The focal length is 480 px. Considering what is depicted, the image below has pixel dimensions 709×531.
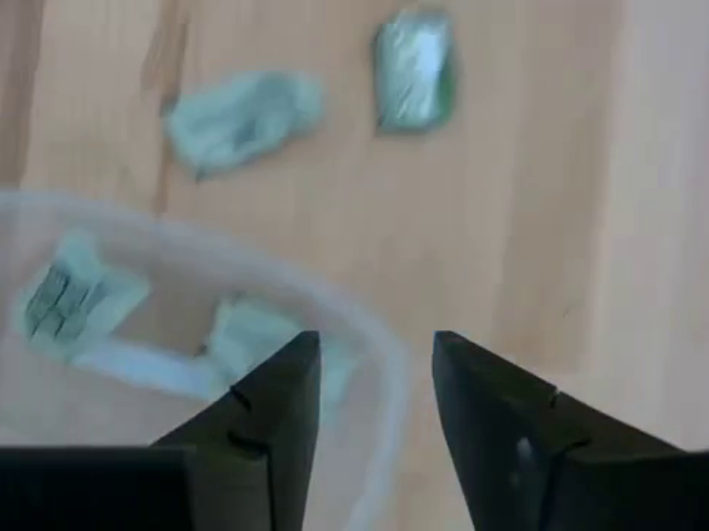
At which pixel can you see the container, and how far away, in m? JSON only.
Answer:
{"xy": [149, 235], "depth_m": 0.175}

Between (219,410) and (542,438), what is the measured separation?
0.04 m

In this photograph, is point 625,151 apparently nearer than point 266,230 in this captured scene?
No

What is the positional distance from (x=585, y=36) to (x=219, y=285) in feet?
0.69

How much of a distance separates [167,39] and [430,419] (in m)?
0.19

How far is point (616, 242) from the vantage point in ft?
0.79

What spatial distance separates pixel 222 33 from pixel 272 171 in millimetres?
57

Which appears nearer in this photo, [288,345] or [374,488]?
[288,345]

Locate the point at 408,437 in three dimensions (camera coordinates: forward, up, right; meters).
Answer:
(0.211, -0.076, 0.024)

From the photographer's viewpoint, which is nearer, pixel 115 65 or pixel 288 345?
pixel 288 345

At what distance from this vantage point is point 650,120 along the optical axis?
0.25m

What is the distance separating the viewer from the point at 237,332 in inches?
7.01

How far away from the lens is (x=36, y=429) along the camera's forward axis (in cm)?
16.2

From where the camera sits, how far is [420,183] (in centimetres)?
20.9

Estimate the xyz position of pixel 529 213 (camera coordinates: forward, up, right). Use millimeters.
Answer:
(226, 24, 81)

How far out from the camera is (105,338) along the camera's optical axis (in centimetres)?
16.1

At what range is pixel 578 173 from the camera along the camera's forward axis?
23.4cm

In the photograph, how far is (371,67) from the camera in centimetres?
20.1
